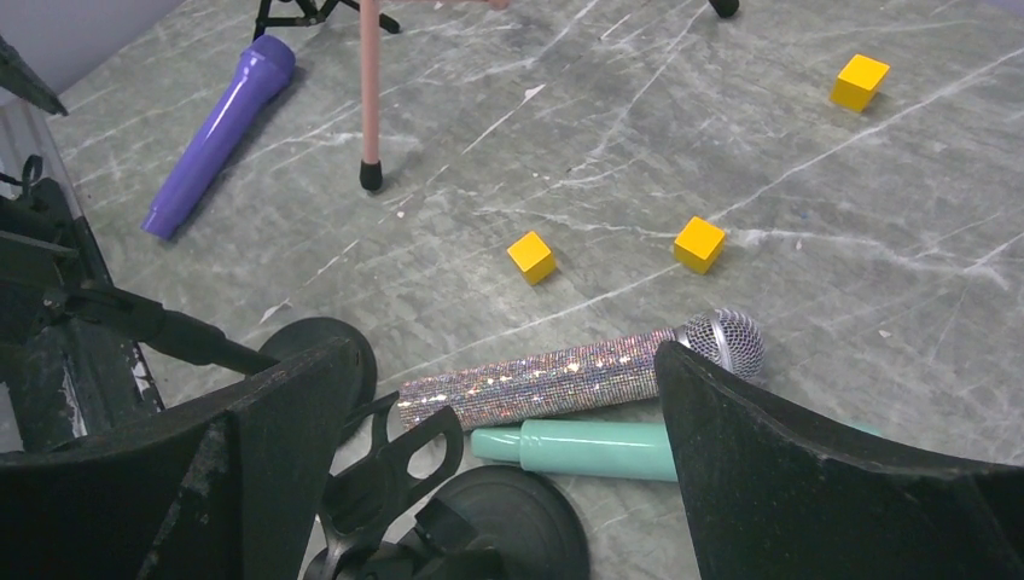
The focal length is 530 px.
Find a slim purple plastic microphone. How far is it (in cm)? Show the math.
Location: (265, 69)
Opposite edges: (144, 228), (284, 43)
Size in pixels = sqrt((284 - 144)^2 + (228 - 43)^2) = 232 px
True size: about 23.0 cm
Depth = focal length * true size / size in pixels = 530 * 23.0 / 232 = 52.5 cm
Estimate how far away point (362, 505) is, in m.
0.171
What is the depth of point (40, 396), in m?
0.465
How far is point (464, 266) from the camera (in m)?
0.420
